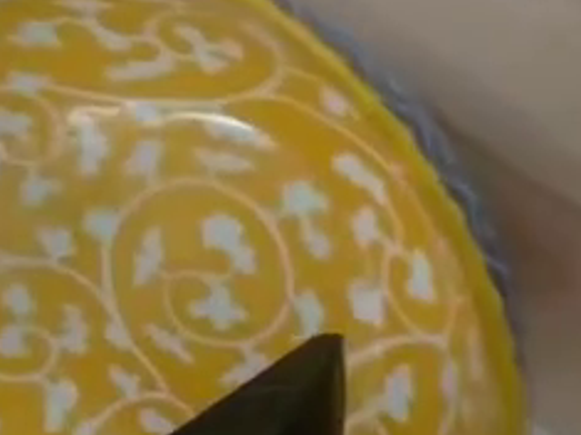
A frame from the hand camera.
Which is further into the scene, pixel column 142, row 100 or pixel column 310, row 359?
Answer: Pixel column 142, row 100.
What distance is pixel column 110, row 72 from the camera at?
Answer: Roughly 0.133 metres.
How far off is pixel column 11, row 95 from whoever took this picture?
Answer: Roughly 0.137 metres.
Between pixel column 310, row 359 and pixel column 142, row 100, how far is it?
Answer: Roughly 0.058 metres.
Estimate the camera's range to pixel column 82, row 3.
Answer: Roughly 0.126 metres.
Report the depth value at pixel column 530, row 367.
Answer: Roughly 0.141 metres.
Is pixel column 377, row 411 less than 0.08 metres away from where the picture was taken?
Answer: No.
